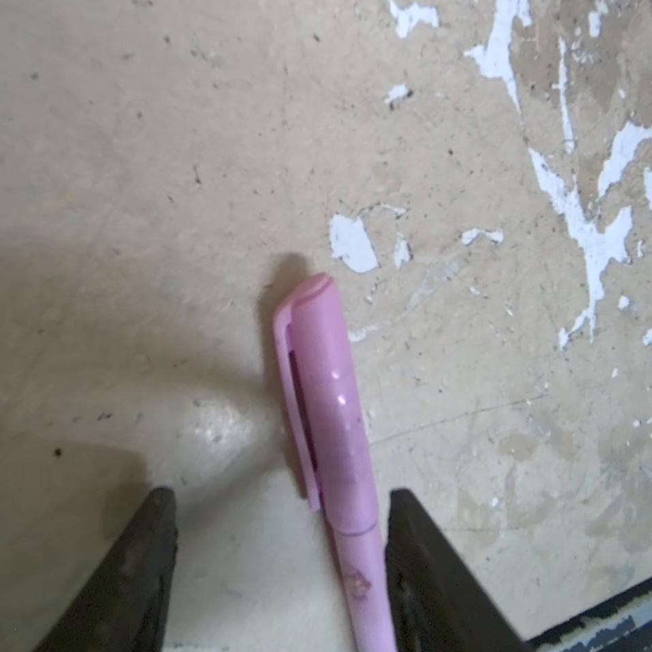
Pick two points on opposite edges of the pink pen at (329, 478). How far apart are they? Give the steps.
True size ≈ 1.7 cm
Endpoints: (304, 483), (372, 470)
Size in pixels = √((372 - 304)² + (483 - 470)²) = 69 px
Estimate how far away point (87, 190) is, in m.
0.090
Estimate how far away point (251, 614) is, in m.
0.111
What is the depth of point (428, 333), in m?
0.131
